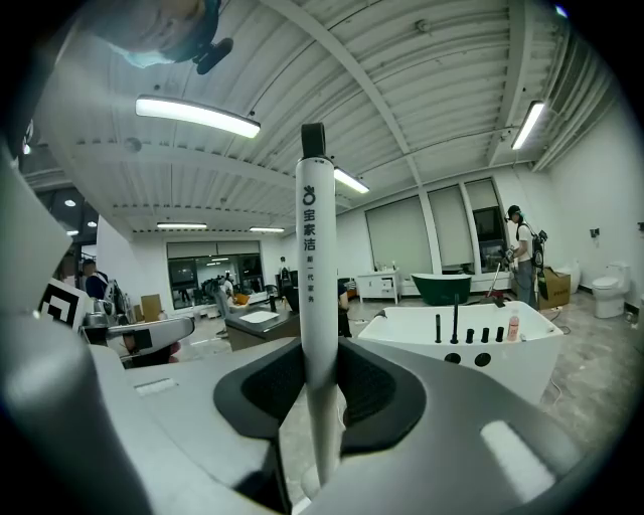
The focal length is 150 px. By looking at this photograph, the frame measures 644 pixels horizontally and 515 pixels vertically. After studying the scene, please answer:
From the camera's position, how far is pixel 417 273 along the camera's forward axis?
334.9cm

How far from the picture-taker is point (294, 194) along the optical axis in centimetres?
323.3

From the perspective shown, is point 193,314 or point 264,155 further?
point 193,314

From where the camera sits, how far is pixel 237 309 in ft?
13.32

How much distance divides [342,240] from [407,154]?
3.00 m

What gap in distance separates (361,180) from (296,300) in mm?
2841

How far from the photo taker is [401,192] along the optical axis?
11.106 ft

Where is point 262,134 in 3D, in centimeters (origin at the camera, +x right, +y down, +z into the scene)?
(-74.1, -152.8, 145.0)

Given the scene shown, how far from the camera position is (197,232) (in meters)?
3.98

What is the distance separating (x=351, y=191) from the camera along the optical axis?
137.02 inches

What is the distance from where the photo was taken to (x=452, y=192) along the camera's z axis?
2.67 m

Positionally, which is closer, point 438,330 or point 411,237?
point 438,330

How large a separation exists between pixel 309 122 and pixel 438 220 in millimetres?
3283

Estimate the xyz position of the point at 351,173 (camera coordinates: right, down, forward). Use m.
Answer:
(0.549, -1.690, 2.688)

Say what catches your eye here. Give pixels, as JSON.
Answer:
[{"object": "long round handle", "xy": [313, 263]}]

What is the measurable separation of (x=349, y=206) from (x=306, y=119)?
9.123 ft

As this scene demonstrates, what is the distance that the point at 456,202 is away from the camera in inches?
104.18

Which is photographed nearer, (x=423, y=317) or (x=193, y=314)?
(x=423, y=317)
